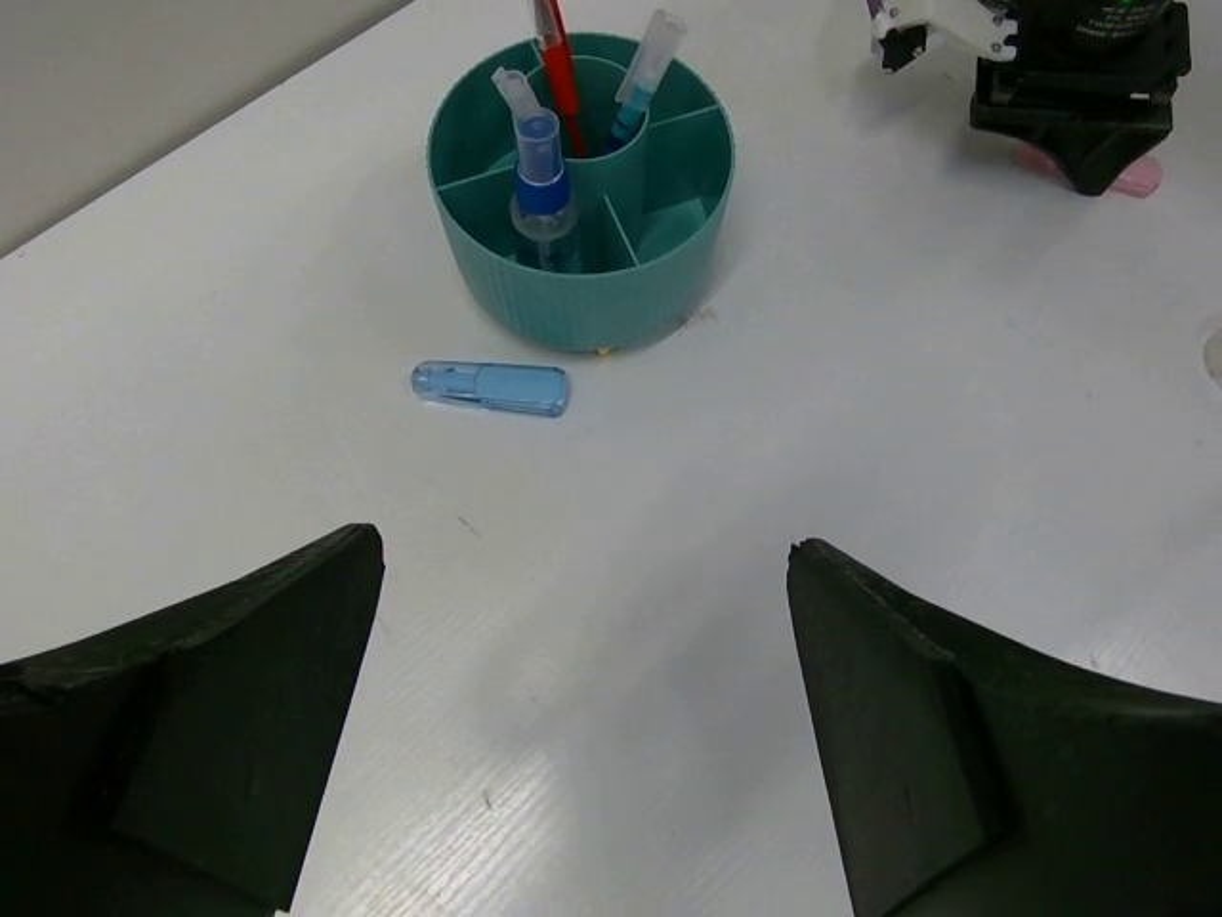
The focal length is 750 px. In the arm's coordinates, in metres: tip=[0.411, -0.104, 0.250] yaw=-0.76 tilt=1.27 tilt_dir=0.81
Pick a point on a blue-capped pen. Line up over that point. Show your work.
Blue-capped pen: at (659, 46)
Where the gripper would land: (596, 680)
Offset right in the image ~ 0.025 m
Offset up in the image ~ 0.241 m
Image right, in the arm's axes = (cos(yaw), sin(yaw)) = (cos(-0.76), sin(-0.76)) = (0.725, -0.689)
Image up, in the arm's axes = (-sin(yaw), cos(yaw)) = (0.689, 0.725)
Move = offset right * image right + offset up * image up = 0.025 * (0.725, -0.689) + 0.241 * (0.689, 0.725) = (0.184, 0.158) m
Target = tip + move = (0.411, -0.104) + (0.184, 0.158) = (0.595, 0.054) m
Length of the move = sqrt(0.184**2 + 0.158**2) = 0.243 m
Lined up to begin with (within 0.02 m)? 0.243 >= 0.02, so no
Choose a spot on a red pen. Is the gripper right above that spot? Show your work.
Red pen: at (558, 56)
Where the gripper would land: (596, 680)
Offset right in the image ~ -0.020 m
Offset up in the image ~ 0.258 m
Image right, in the arm's axes = (cos(yaw), sin(yaw)) = (cos(-0.76), sin(-0.76)) = (0.725, -0.689)
Image up, in the arm's axes = (-sin(yaw), cos(yaw)) = (0.689, 0.725)
Move = offset right * image right + offset up * image up = -0.020 * (0.725, -0.689) + 0.258 * (0.689, 0.725) = (0.163, 0.201) m
Target = tip + move = (0.411, -0.104) + (0.163, 0.201) = (0.574, 0.097) m
Length of the move = sqrt(0.163**2 + 0.201**2) = 0.259 m
Lined up (within 0.02 m)? 0.259 >= 0.02, so no
